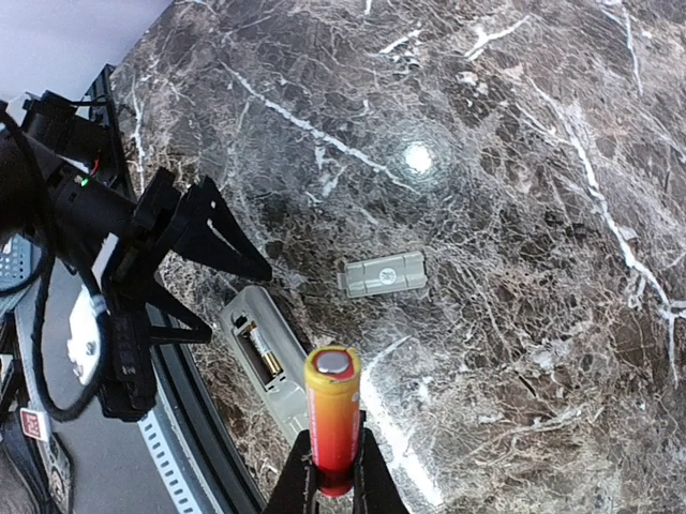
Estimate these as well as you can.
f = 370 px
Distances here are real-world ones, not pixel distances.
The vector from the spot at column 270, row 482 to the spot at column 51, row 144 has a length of 46.5 centimetres.
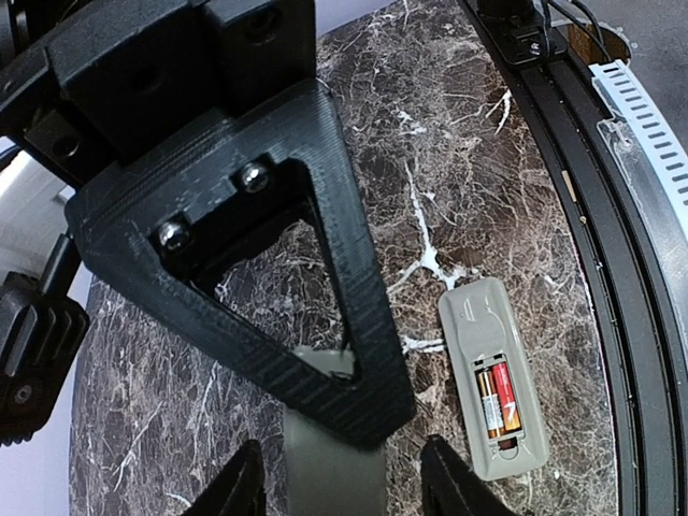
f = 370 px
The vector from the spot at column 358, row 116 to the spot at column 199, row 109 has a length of 34.1 centimetres.
